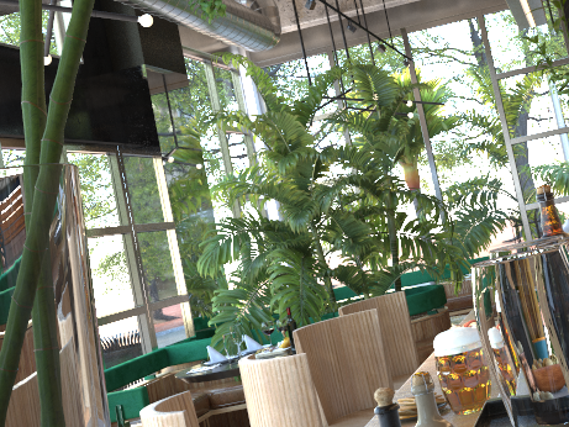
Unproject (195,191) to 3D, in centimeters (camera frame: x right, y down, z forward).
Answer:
(-81, -21, 1033)

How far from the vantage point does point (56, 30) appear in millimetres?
9094

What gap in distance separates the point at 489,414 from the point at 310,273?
8148 mm

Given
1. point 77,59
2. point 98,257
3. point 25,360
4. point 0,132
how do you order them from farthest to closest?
point 98,257 > point 0,132 > point 77,59 > point 25,360

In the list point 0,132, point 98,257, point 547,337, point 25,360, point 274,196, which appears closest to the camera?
point 25,360

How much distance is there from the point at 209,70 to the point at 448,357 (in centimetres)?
1070

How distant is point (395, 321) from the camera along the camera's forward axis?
18.4 feet

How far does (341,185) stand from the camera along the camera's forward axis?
9.29 m

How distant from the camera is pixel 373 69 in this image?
10014 mm

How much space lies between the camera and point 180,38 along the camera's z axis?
11787 mm

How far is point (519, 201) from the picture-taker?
13.0m

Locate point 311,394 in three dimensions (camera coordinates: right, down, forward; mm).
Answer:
(93, 575, 3598)

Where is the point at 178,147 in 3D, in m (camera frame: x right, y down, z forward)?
(-0.95, -0.61, 10.13)

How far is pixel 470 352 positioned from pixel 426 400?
2.58ft

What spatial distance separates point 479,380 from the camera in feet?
7.41

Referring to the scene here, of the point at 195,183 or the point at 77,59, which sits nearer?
the point at 77,59

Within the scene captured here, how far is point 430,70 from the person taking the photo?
43.7 ft

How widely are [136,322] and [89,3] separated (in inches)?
349

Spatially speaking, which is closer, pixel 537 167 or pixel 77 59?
pixel 77 59

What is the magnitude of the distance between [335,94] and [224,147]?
1.77 meters

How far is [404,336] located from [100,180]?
4.56 m

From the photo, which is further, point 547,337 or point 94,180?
point 94,180

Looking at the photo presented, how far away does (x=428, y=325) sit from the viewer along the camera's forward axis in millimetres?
9256
